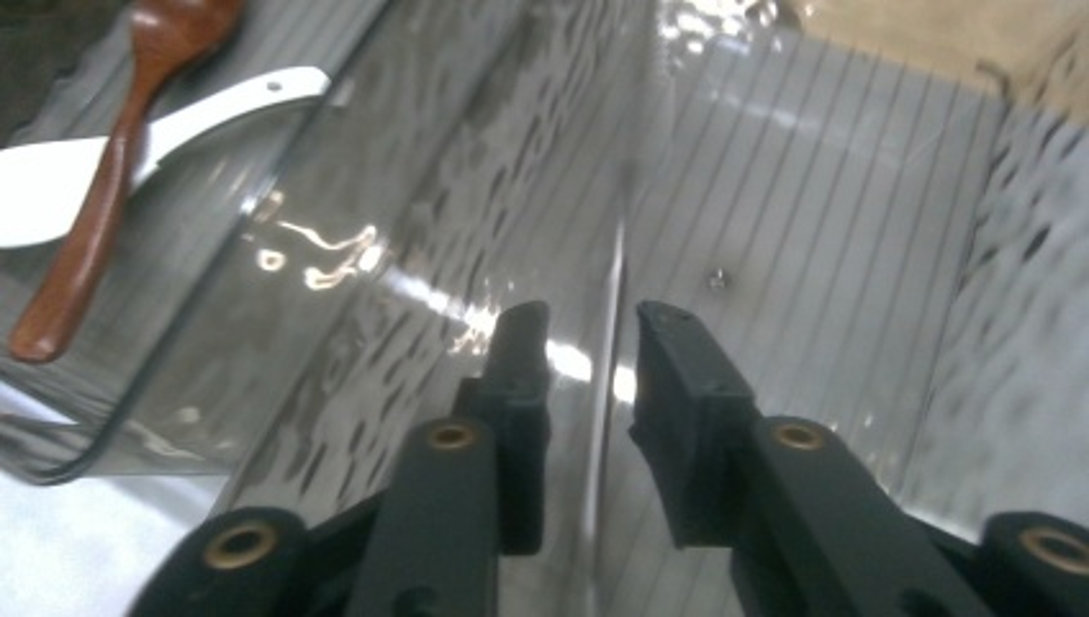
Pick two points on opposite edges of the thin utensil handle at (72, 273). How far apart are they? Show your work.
True size ≈ 8.9 cm
Edges: (29, 362), (145, 124)
Size in the image = √((145 - 29)² + (362 - 124)²) = 265 px
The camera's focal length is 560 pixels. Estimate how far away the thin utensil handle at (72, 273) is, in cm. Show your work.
Depth = focal length × true size / size in the image = 560 × 8.9 / 265 = 18.8 cm
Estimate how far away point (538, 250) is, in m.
0.20
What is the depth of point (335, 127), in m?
0.14
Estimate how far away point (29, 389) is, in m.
0.19
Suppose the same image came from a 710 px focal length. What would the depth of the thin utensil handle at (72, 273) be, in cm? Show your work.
Depth = focal length × true size / size in the image = 710 × 8.9 / 265 = 23.8 cm
